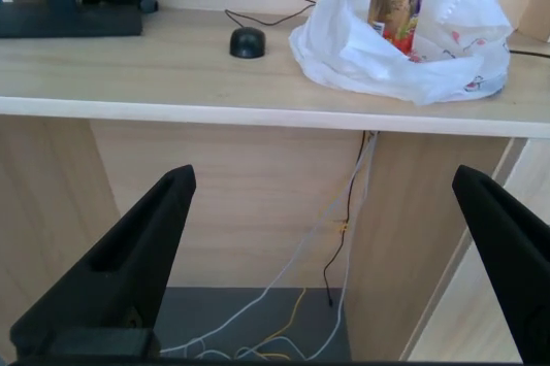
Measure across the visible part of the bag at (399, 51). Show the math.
Actual size ≈ 27.6 cm
Opposite edges: (293, 51), (508, 51)
Size in the image = 508 − 293 = 215 px
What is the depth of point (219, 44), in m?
0.516
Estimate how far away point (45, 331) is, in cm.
6.4
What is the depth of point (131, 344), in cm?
6.2
